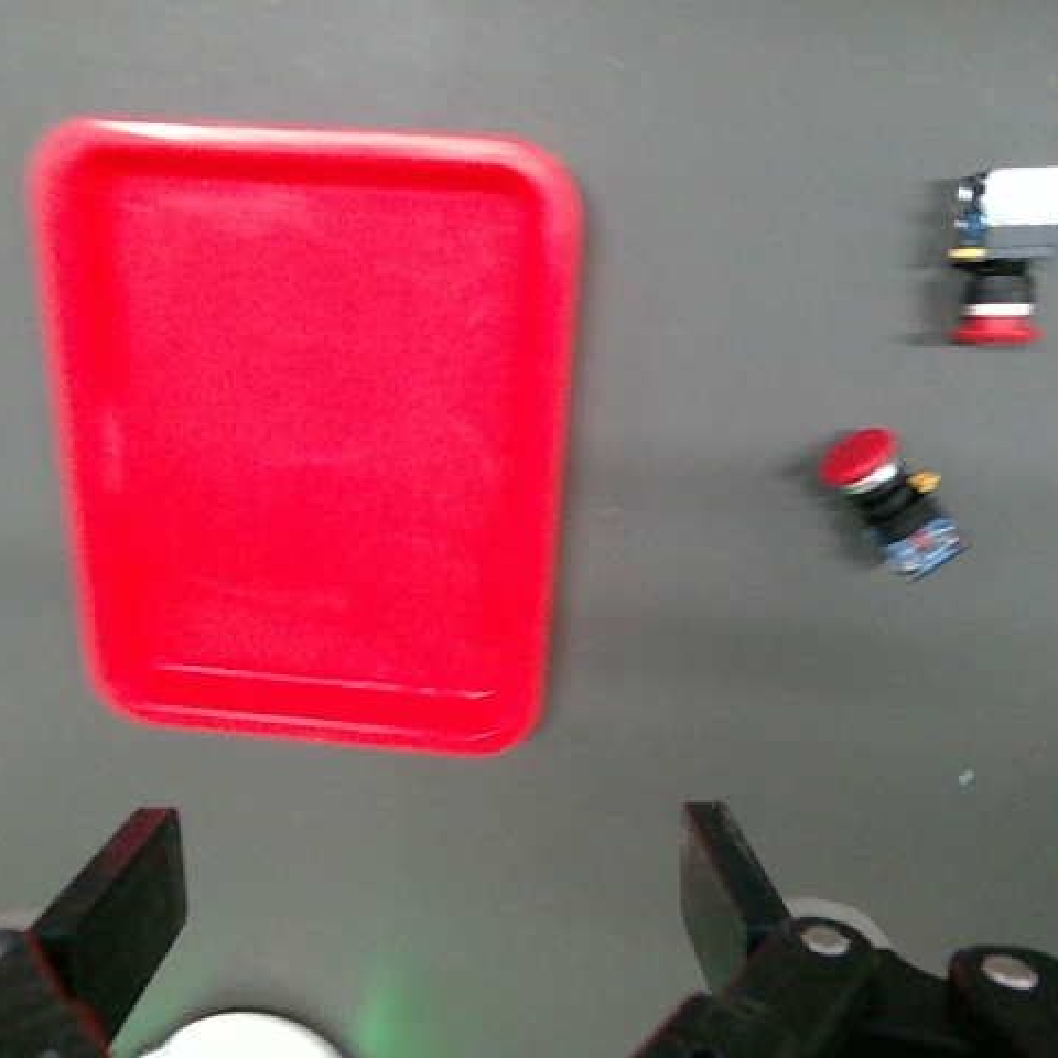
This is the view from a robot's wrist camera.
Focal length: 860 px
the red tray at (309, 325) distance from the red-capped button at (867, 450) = 12 inches
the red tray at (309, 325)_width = 11 inches
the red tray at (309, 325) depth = 18 inches
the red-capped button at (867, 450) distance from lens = 17 inches
